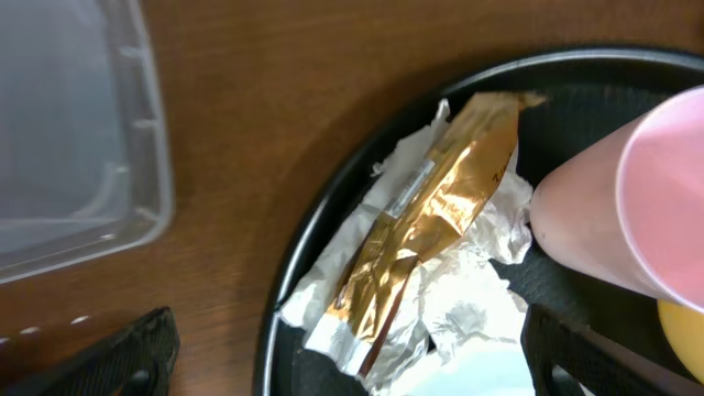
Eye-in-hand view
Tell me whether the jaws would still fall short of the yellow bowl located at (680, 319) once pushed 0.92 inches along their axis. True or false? True
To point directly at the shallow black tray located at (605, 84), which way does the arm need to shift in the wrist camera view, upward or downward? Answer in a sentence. Go up.
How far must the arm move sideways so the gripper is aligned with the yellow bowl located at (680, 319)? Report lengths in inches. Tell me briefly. 6.3 inches to the right, more or less.
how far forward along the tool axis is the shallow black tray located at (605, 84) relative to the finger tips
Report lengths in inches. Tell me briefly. Approximately 5.7 inches.
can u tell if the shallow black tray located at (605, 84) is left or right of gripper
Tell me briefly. Right, that's it.
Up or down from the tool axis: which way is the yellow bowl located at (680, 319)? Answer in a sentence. You'd move down.
